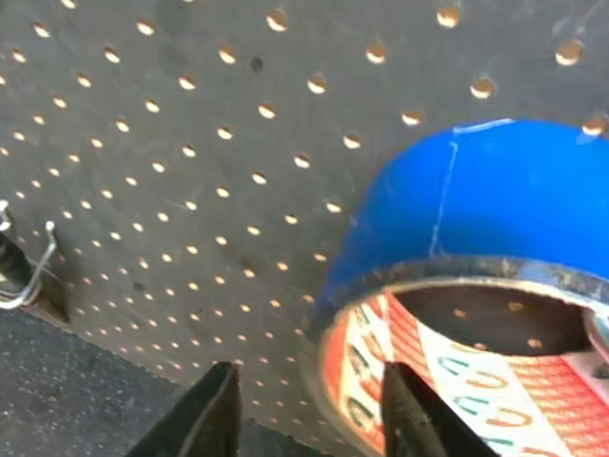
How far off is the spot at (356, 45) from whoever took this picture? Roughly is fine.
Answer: 12 centimetres
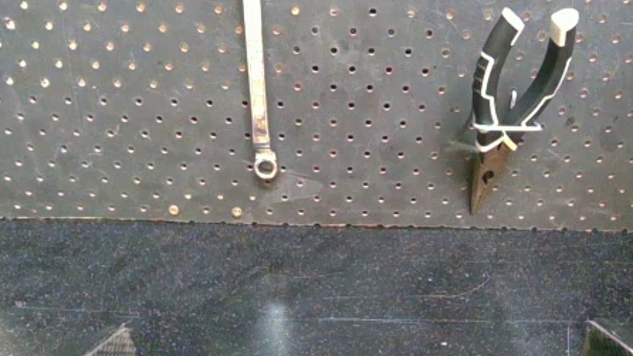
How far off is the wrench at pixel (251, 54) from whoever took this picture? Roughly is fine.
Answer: 32 centimetres
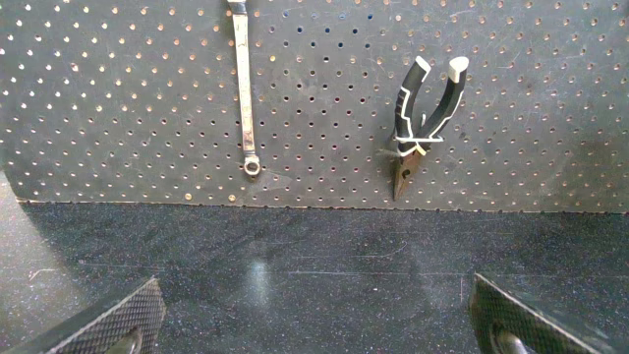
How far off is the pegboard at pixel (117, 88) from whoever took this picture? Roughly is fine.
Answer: 32 centimetres
